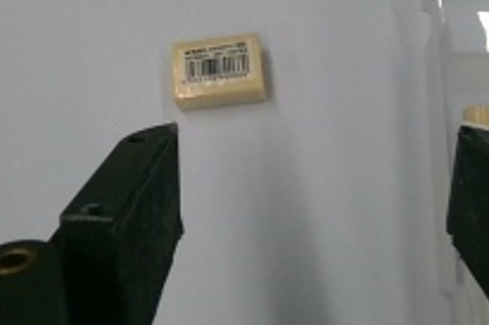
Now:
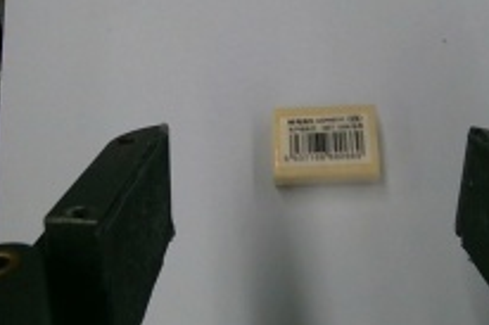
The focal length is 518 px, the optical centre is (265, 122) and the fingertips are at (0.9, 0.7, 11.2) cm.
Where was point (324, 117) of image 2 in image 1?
[214, 46]
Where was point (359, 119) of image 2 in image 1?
[244, 45]
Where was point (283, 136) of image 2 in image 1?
[181, 64]
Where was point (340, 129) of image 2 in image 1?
[229, 54]
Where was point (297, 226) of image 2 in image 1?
[200, 143]
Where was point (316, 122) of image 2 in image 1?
[208, 50]
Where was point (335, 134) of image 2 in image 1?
[225, 58]
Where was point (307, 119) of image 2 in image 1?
[200, 49]
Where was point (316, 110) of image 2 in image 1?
[208, 41]
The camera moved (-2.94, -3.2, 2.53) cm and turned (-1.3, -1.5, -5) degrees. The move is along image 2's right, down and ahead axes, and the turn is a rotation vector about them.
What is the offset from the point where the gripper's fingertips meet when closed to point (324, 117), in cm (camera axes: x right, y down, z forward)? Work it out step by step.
Same point in image 1: (214, 46)
Lens distortion: small
Without the rotation = (214, 46) rotated by (1.3, 1.5, 5) degrees = (235, 31)
Shift in x = 235 − 324 = -89 px
Pixels from centre = 235 − 265 = -30 px
Depth = (focal length × move right − pixels from centre × move ahead) / shift = (518 × (-2.94) − (-30) × 2.53) / (-89) = (-1522.92 − (-75.9)) / (-89) = -1447.02 / (-89) = 16.3 cm
Right of the camera = (x − centre x) × depth / focal length = (324 − 265) × 16.3 / 518 = 1.9 cm
Down from the camera = (y − centre y) × depth / focal length = (117 − 122) × 16.3 / 518 = -0.2 cm
From the fingertips = (right, down, depth) − fingertips = (1.9, -0.2, 16.3) − (0.9, 0.7, 11.2) = (1.0, -0.9, 5.1) cm
Would closing now pinch that exact spot? no
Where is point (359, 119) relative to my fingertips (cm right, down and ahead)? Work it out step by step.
Same point in image 1: (244, 45)
Lens distortion: small
Without the rotation = (244, 45) rotated by (1.3, 1.5, 5) degrees = (265, 32)
Shift in x = 265 − 359 = -94 px
Pixels from centre = 265 − 265 = 0 px
Depth = (focal length × move right − pixels from centre × move ahead) / shift = (518 × (-2.94) − 0 × 2.53) / (-94) = (-1522.92 − 0) / (-94) = -1522.92 / (-94) = 16.2 cm
Right of the camera = (x − centre x) × depth / focal length = (359 − 265) × 16.2 / 518 = 2.9 cm
Down from the camera = (y − centre y) × depth / focal length = (119 − 122) × 16.2 / 518 = -0.1 cm
From the fingertips = (right, down, depth) − fingertips = (2.9, -0.1, 16.2) − (0.9, 0.7, 11.2) = (2.0, -0.8, 5.0) cm
Would closing now pinch that exact spot? no
